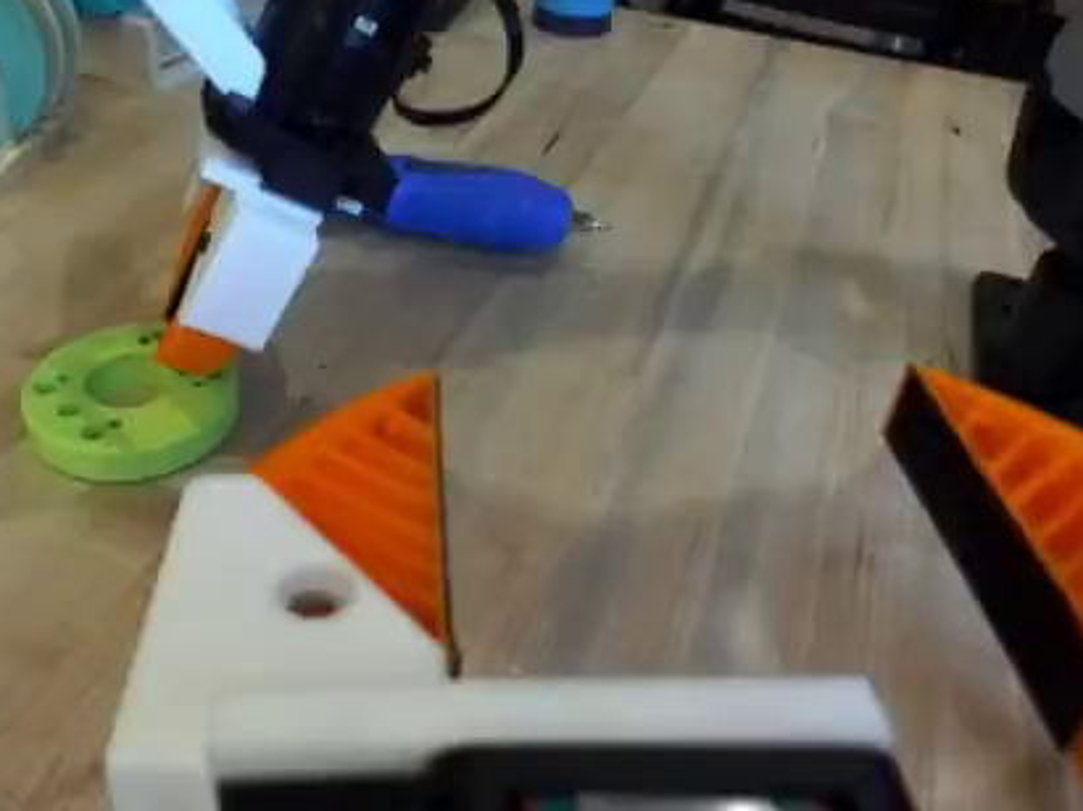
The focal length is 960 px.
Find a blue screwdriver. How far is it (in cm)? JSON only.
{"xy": [486, 206], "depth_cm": 53.2}
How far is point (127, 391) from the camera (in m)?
0.430
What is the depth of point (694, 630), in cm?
35.2
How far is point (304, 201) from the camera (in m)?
0.356
